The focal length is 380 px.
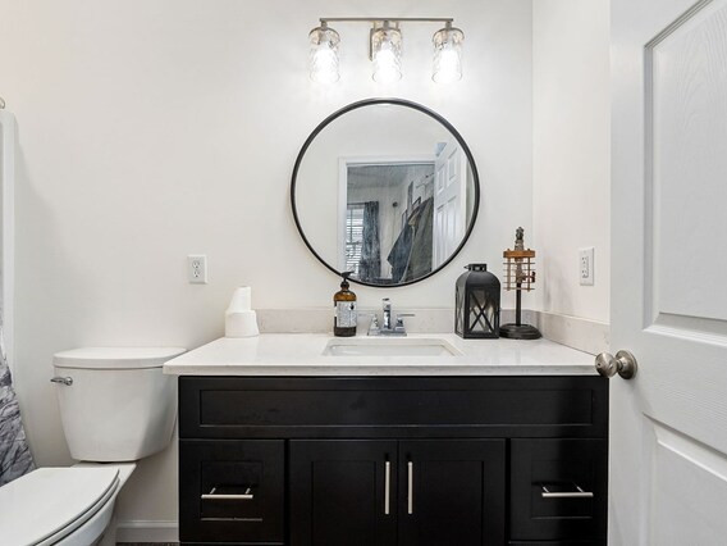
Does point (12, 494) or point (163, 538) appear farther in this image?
point (163, 538)

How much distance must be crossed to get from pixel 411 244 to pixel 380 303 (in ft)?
0.91

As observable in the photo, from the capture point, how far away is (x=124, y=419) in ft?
4.50

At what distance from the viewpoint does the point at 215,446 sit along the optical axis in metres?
1.01

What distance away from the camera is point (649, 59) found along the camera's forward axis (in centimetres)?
74

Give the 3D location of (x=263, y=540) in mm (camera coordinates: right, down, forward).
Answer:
(-263, 701, 996)

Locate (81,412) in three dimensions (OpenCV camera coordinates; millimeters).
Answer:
(-1013, 499, 1370)

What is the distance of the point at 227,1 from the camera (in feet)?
5.16

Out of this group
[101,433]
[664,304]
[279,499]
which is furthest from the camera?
[101,433]

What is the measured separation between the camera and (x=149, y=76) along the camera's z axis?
61.9 inches

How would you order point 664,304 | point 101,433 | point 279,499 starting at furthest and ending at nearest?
point 101,433 > point 279,499 > point 664,304

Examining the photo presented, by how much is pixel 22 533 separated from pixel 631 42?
72.1 inches

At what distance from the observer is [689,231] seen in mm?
654

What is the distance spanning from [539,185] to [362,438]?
120cm

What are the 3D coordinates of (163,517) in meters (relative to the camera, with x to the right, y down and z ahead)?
(-0.82, 1.00, 1.56)

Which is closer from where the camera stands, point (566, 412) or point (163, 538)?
point (566, 412)

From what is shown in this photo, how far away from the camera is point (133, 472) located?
1.55 metres

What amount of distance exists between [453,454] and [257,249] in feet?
3.49

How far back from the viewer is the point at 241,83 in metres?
1.57

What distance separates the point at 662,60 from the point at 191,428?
1345mm

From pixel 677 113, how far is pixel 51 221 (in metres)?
2.05

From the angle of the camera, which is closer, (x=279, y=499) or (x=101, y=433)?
(x=279, y=499)

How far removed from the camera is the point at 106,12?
1.57 m
